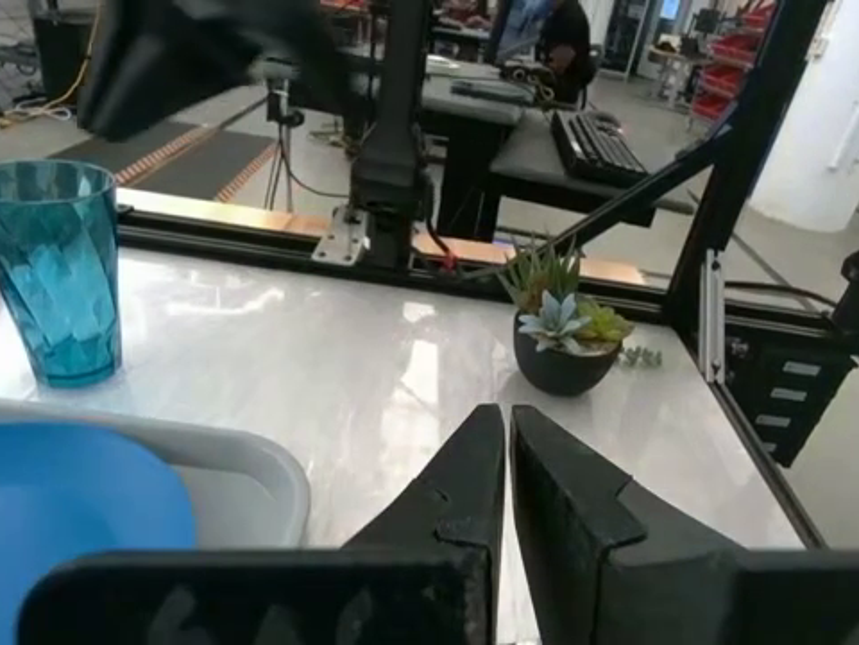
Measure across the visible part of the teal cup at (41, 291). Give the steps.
Real size ≈ 17.2 cm
Edge pixels: (36, 159), (45, 383)
Apparent size = sqrt((45 - 36)^2 + (383 - 159)^2) = 224 px
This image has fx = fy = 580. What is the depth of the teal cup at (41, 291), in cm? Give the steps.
Depth = focal length * real size / apparent size = 580 * 17.2 / 224 = 44.5 cm
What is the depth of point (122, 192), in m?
0.788
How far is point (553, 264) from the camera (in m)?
0.551
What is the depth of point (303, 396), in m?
0.495
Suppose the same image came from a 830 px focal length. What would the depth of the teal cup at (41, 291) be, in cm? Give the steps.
Depth = focal length * real size / apparent size = 830 * 17.2 / 224 = 63.7 cm
